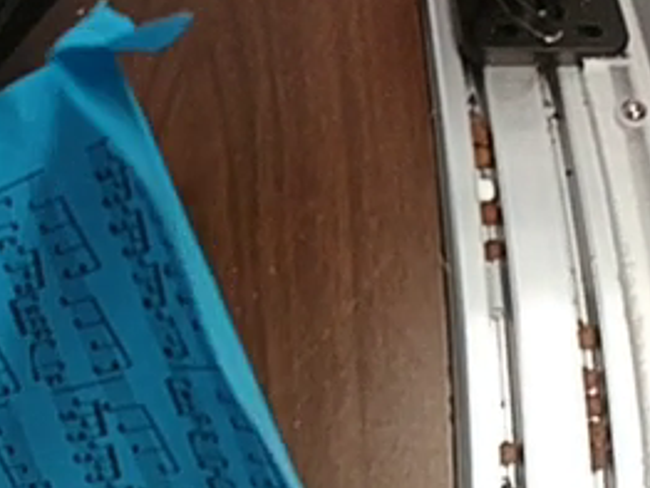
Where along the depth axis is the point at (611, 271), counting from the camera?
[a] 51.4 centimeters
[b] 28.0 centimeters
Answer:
b
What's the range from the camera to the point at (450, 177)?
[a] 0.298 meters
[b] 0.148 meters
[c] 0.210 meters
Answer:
a
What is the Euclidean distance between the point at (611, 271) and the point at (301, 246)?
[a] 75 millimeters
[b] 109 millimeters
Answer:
b
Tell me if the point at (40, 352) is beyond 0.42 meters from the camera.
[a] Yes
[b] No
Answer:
b
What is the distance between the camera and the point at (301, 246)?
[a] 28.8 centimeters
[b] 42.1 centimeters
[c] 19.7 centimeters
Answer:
a
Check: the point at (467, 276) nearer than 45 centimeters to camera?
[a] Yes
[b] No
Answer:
a
